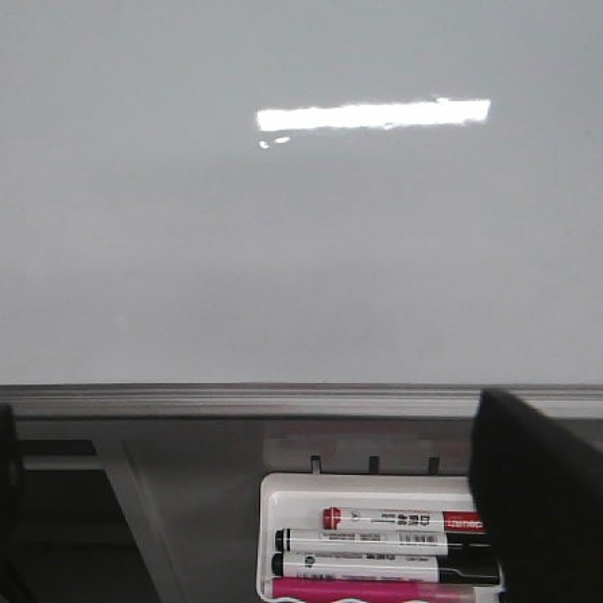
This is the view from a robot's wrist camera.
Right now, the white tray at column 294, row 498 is 14.5 inches from the gripper tips.
